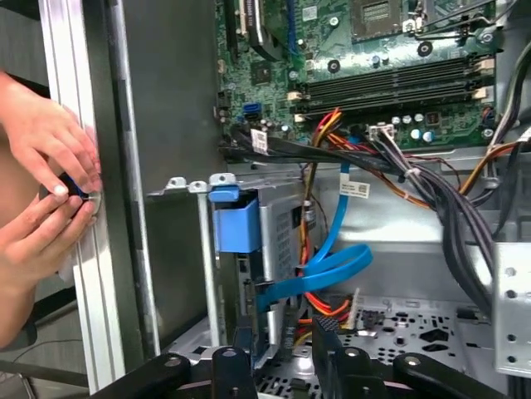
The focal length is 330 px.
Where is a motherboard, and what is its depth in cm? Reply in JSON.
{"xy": [377, 60], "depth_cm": 28.0}
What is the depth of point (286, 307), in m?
0.23
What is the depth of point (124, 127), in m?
0.21
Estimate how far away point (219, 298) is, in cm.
21.3
